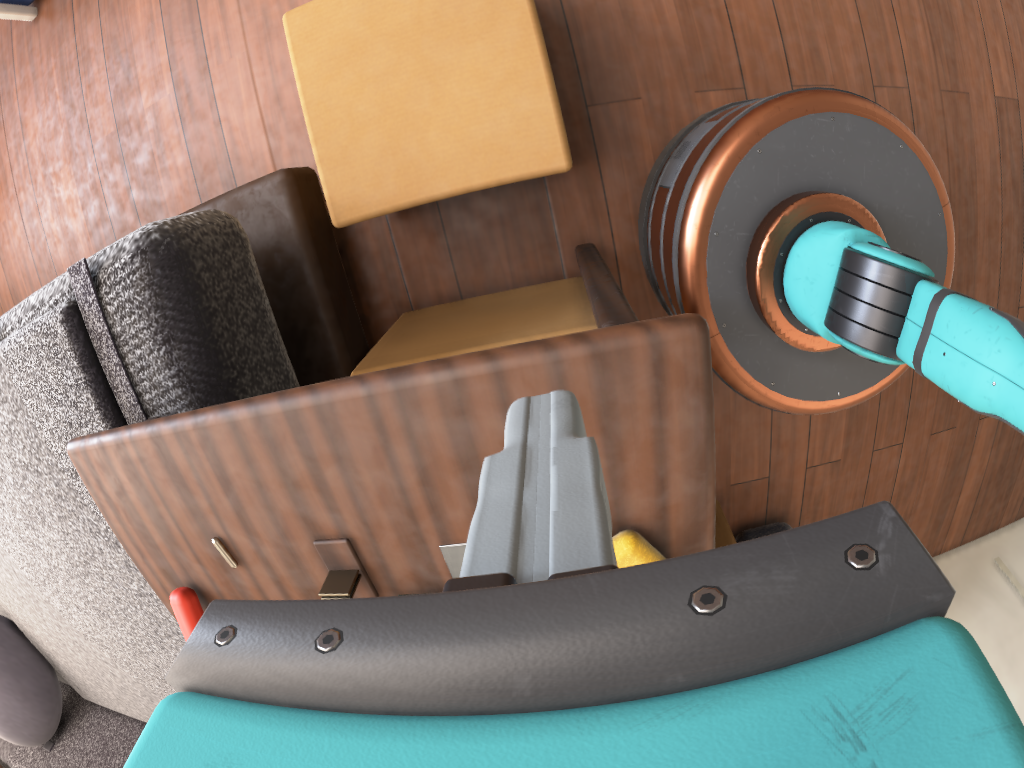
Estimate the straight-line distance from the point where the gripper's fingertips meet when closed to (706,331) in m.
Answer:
0.34

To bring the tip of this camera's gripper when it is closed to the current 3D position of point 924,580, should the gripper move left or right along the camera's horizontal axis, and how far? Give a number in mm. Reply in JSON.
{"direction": "right", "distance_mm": 37}

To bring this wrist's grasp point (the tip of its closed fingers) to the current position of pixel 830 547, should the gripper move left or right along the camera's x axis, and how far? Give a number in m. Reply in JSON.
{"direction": "right", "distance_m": 0.029}

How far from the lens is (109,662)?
3.639 ft

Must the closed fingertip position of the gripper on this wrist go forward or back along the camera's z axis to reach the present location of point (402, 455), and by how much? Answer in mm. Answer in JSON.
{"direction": "forward", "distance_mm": 355}

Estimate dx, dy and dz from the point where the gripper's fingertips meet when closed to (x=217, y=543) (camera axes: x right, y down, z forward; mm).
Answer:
(-408, 204, 429)

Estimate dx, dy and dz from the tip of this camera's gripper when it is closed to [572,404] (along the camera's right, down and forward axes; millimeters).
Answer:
(5, -6, -15)

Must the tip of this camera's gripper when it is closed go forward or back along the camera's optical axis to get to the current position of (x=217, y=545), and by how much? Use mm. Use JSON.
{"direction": "forward", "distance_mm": 429}

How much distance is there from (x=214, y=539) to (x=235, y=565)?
0.05 meters

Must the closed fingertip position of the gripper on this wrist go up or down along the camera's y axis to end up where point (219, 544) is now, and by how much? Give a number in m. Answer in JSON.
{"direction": "down", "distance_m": 0.205}

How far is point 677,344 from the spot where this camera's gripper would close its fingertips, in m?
0.32

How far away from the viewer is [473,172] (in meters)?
0.81

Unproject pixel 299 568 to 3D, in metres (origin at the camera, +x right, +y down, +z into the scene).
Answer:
(-0.279, 0.242, 0.596)

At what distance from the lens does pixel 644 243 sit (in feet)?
3.30

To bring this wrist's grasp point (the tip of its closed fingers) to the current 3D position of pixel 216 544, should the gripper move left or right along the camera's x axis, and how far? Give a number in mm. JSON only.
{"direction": "left", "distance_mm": 410}

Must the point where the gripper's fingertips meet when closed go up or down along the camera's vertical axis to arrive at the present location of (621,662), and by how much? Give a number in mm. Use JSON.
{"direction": "down", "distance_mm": 19}

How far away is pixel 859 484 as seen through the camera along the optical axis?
4.587 ft

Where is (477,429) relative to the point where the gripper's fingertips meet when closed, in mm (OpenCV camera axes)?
(-44, 32, 336)
